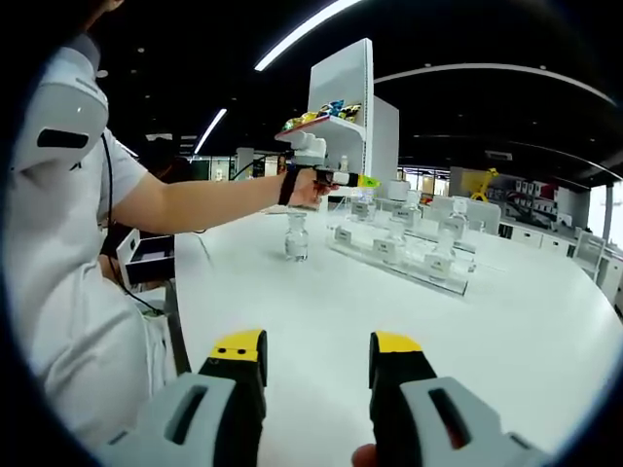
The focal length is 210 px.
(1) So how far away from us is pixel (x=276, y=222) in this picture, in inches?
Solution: about 30.3 in
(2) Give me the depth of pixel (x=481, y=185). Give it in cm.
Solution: about 191.3 cm
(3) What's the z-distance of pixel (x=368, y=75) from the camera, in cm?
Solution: about 106.9 cm
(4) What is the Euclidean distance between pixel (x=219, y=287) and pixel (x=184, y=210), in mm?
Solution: about 161 mm
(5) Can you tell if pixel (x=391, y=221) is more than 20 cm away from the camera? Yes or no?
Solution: yes
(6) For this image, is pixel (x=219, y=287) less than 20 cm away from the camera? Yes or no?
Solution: no
